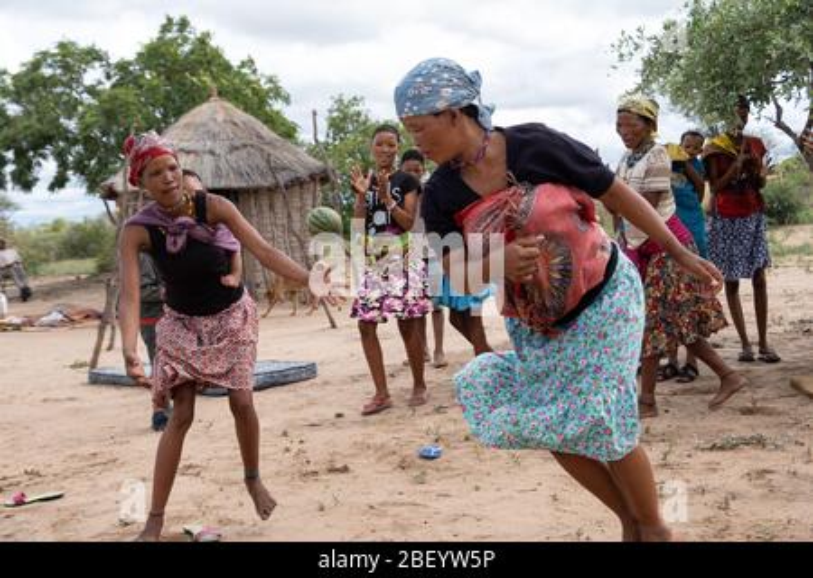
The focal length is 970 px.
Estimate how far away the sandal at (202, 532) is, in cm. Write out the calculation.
Endpoints: (182, 531), (222, 536)
Physical span ≈ 16.2 cm
Span in the image = √((222 - 182)² + (536 - 531)²) = 40 px
Distance = focal length × physical span / span in the image = 970 × 16.2 / 40 = 392.9 cm
